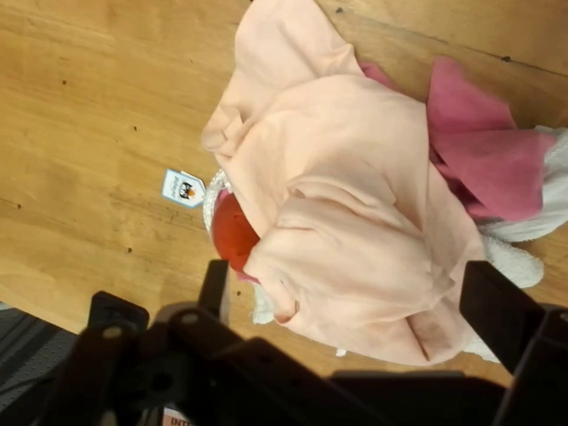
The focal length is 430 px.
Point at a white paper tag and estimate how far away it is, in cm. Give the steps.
Location: (183, 190)
Opposite edges: (179, 203), (188, 174)
Size in pixels = sqrt((188 - 179)^2 + (203 - 174)^2) = 30 px
Actual size: about 3.4 cm
Distance from the camera = focal length * actual size / size in pixels = 430 * 3.4 / 30 = 48.7 cm
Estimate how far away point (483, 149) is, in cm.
30.9
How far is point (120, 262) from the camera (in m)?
0.524
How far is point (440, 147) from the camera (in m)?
0.329
